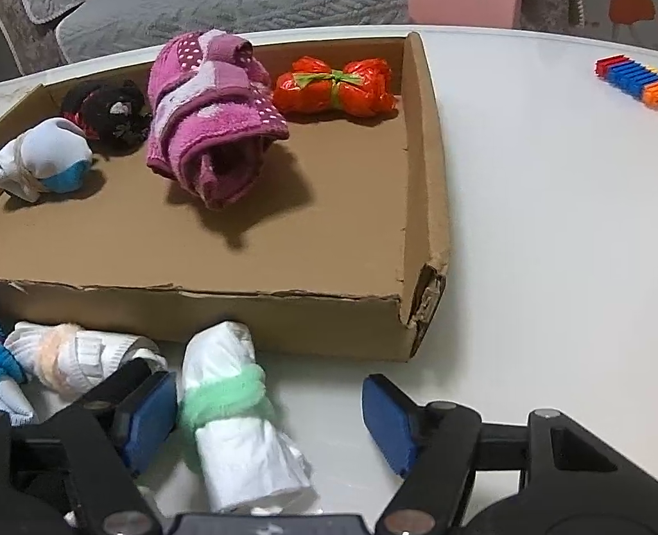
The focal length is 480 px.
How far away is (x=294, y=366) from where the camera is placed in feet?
0.614

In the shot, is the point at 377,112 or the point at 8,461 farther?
the point at 377,112

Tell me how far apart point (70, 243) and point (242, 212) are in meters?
0.105

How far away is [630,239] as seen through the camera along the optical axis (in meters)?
0.212

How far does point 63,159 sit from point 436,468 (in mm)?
284

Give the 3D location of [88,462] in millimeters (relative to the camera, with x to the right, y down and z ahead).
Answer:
(-39, 33, 68)

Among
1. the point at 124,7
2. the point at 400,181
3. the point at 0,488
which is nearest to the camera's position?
the point at 0,488

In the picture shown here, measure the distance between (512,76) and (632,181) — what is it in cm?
14.3

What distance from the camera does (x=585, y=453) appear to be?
7.7 centimetres

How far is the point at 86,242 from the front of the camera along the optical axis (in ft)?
0.813

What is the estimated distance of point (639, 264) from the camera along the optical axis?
0.200 metres

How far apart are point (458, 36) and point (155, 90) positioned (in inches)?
11.46

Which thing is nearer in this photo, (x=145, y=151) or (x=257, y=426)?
(x=257, y=426)

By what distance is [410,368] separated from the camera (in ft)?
0.595

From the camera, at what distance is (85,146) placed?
271mm

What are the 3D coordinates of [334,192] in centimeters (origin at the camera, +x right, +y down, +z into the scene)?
(0.3, -4.0, 25.3)

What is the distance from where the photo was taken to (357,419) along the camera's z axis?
169 mm
